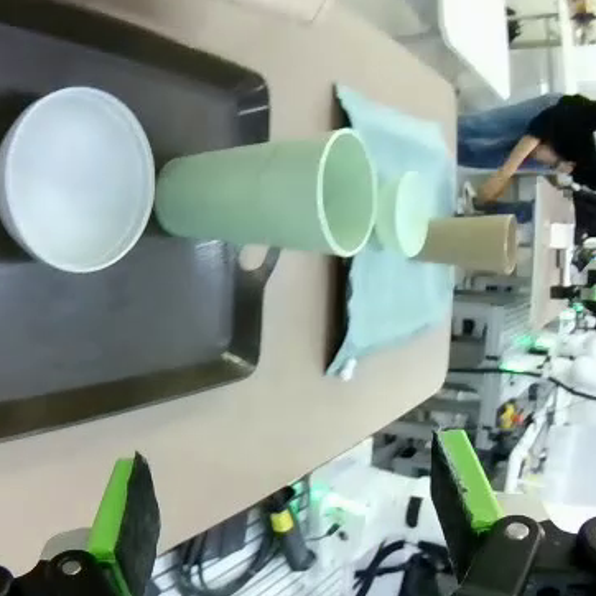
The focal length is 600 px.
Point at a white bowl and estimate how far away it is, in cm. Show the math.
Position in the image: (74, 162)
Opposite edges: (74, 88), (74, 272)
Size in the image = 272 - 88 = 184 px
Actual size ~ 12.6 cm
Depth = focal length * actual size / size in the image = 600 * 12.6 / 184 = 41.1 cm
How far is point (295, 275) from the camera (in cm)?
78.3
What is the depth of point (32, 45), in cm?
40.0
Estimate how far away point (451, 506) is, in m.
0.12
